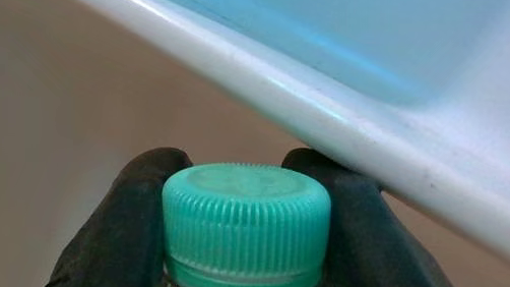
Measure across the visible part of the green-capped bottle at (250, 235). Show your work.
Real span ≈ 2.7 cm
Endpoints: (164, 235), (328, 235)
Apparent span = 328 - 164 = 164 px
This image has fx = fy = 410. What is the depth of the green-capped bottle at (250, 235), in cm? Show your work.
Distance from the camera = focal length × real span / apparent span = 410 × 2.7 / 164 = 6.8 cm
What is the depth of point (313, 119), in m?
0.07
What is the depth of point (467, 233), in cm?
6.7
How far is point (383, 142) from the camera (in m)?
0.07
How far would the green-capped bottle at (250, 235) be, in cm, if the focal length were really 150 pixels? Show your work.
Distance from the camera = focal length × real span / apparent span = 150 × 2.7 / 164 = 2.5 cm
